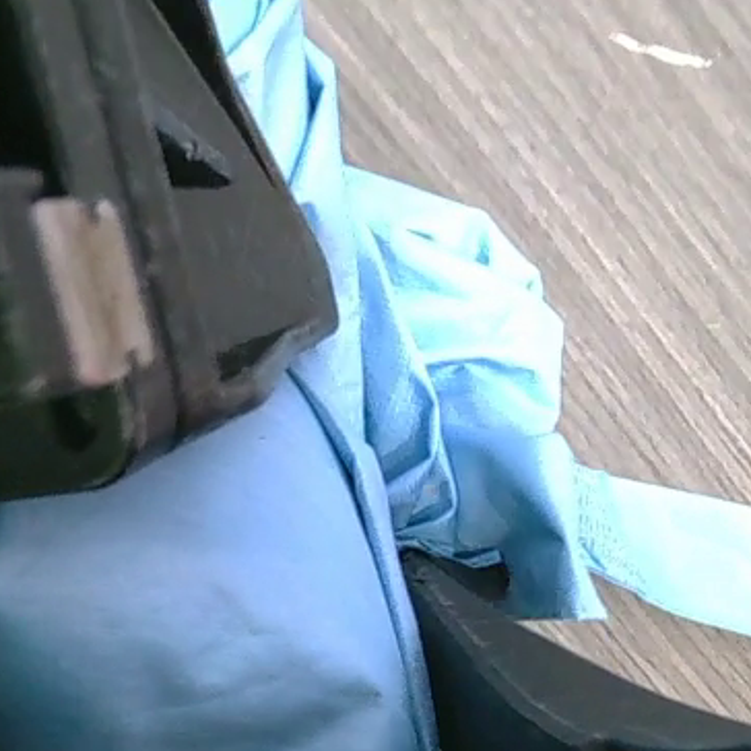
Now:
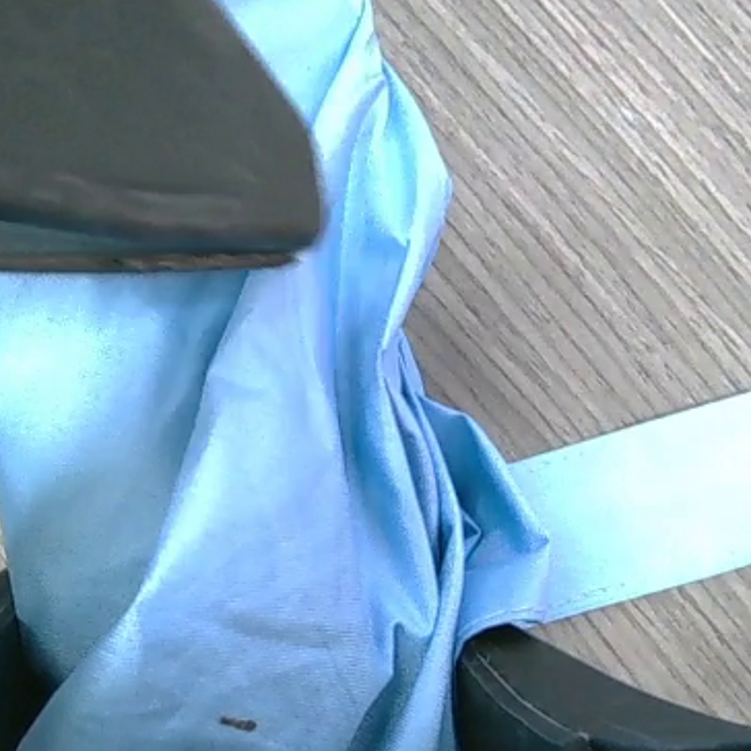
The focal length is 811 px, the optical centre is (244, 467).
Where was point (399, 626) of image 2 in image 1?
moved
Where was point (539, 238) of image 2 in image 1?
hidden
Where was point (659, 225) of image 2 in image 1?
[551, 277]
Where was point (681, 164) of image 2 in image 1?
[566, 219]
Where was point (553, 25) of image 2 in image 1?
[456, 82]
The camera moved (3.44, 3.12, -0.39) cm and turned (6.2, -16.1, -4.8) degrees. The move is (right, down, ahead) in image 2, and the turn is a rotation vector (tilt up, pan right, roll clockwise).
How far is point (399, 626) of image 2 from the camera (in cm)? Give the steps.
Match in image 1: it moved, so can't triangulate
Depth ≈ 10.1 cm
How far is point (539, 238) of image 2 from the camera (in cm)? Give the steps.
Match in image 1: hidden, so can't triangulate
Depth ≈ 15.6 cm
